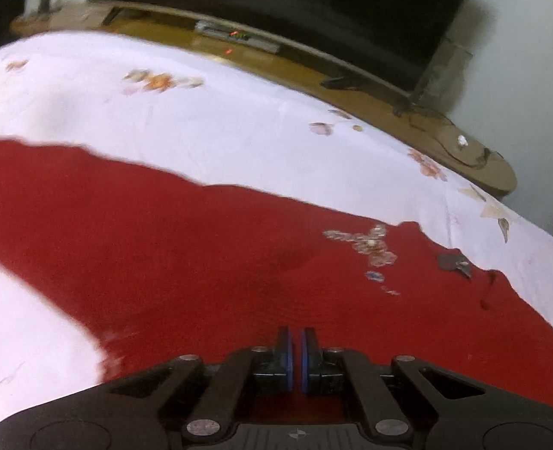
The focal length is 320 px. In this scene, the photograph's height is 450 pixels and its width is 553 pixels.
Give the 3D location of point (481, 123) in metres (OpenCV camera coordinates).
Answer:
(0.731, -0.389, 0.950)

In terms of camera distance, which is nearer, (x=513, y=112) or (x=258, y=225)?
(x=258, y=225)

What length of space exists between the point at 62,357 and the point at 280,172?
0.236 meters

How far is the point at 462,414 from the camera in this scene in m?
0.054

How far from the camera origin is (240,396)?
0.236ft

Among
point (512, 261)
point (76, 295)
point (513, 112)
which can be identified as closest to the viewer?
point (76, 295)

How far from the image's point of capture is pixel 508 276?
1.028ft

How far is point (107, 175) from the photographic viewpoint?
0.222 m

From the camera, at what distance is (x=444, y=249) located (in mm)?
293

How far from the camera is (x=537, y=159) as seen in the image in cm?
92.3

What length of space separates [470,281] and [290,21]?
80.8cm

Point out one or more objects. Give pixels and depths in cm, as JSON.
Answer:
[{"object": "flowered bedsheet", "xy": [254, 132], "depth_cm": 33.7}, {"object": "red garment", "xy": [211, 270], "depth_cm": 19.2}]

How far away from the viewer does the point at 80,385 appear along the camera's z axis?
0.126 meters

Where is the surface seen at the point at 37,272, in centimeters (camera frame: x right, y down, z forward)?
(-14.5, 2.4, 15.3)

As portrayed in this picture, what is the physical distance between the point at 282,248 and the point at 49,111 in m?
0.286

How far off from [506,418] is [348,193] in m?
0.276

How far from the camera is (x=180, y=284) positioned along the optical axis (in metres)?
0.179
